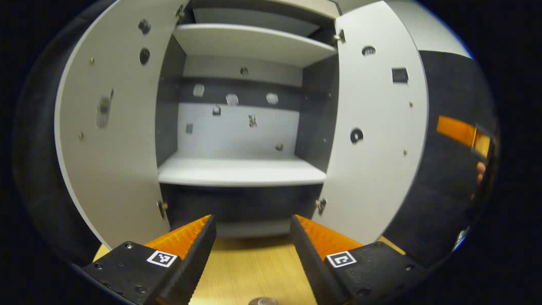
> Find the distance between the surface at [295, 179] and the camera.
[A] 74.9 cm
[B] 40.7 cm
B
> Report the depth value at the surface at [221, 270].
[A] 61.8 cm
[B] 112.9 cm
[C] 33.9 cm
C
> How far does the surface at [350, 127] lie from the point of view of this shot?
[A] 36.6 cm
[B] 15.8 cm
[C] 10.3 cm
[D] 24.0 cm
A
